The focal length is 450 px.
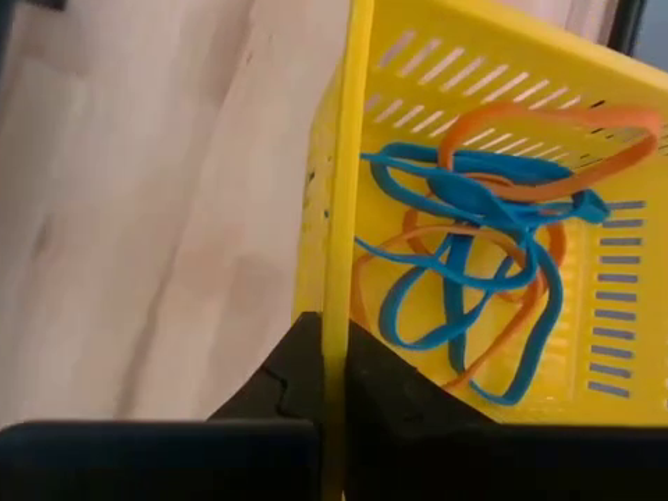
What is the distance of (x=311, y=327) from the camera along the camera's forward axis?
0.093 metres

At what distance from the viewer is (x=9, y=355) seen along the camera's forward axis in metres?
0.283

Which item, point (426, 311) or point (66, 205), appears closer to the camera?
point (426, 311)

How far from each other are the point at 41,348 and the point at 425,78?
0.299 meters

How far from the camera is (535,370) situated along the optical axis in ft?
0.670

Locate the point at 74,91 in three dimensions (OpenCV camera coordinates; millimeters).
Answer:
(-181, -112, 296)

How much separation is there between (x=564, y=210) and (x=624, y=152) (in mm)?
28

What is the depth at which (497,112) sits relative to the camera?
16.2cm

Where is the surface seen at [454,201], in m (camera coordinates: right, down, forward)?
(0.044, -0.018, 0.174)

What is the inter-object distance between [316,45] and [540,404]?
0.311m

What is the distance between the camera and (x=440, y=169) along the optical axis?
173mm

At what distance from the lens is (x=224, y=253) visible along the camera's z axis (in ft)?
1.144

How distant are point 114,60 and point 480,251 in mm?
280

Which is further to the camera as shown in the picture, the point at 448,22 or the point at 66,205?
the point at 66,205

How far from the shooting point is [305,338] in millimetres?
88

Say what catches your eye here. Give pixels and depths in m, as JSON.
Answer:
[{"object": "yellow basket", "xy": [514, 181], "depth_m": 0.181}]

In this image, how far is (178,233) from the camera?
1.089 feet

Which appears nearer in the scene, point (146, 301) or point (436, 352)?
point (436, 352)
